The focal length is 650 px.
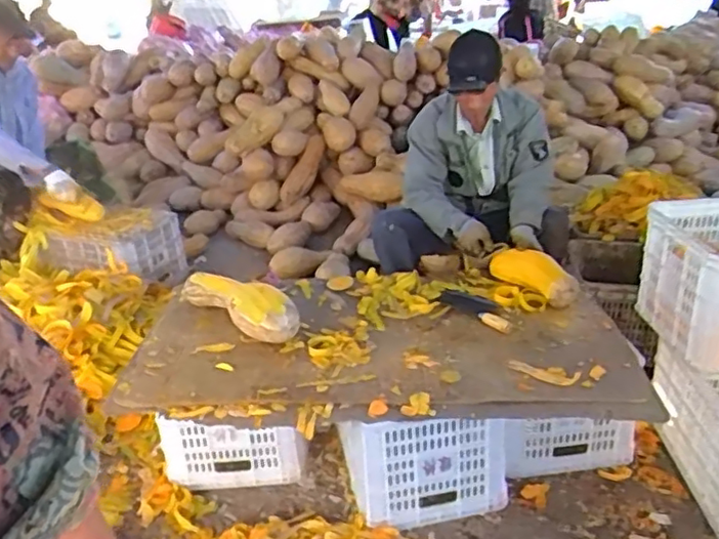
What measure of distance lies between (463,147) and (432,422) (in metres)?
0.96

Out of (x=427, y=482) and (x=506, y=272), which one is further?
(x=506, y=272)

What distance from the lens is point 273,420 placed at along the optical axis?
4.505 ft

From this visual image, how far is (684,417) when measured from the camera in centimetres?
149.6

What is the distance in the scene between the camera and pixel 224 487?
161.5cm

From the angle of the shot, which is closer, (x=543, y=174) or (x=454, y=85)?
(x=454, y=85)

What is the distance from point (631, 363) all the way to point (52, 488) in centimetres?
131.7

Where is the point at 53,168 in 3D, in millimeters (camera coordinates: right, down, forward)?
(-1166, -385, 2475)

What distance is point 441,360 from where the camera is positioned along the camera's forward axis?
150.1 cm

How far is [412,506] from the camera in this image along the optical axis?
1.44 m

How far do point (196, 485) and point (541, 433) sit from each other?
2.784ft

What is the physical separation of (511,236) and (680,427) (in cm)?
68.1

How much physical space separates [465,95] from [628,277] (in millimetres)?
728

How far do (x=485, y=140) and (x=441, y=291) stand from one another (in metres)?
0.51

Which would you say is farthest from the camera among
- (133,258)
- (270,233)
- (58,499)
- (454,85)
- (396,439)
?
(270,233)

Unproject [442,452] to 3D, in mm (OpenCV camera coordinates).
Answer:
(180, 395, 1404)

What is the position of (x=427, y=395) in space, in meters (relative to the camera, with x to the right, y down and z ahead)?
(0.144, 0.266, 1.377)

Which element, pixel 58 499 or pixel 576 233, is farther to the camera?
pixel 576 233

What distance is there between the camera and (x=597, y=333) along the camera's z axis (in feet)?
5.07

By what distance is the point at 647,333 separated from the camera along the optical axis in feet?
6.15

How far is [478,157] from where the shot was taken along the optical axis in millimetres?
1988

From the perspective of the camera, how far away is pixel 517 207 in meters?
2.05

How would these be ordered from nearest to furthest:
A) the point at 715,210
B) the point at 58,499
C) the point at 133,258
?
the point at 58,499
the point at 715,210
the point at 133,258
